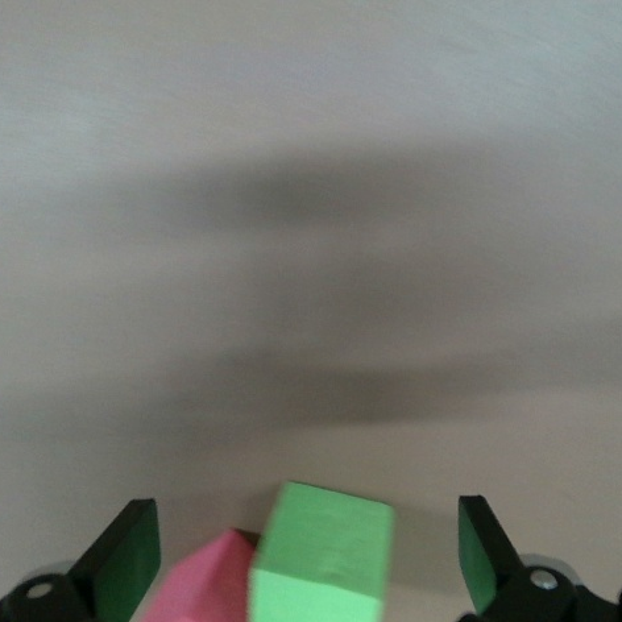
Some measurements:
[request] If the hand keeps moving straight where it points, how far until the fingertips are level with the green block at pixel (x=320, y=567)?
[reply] roughly 2.7 inches
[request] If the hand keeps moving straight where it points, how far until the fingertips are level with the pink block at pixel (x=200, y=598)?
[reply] roughly 3.6 inches
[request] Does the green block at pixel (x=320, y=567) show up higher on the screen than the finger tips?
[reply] no
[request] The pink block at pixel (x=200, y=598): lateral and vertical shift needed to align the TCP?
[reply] left by 2.5 inches / down by 3.9 inches
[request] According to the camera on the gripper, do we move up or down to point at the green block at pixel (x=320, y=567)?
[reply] down
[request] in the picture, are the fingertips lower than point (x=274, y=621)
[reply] no
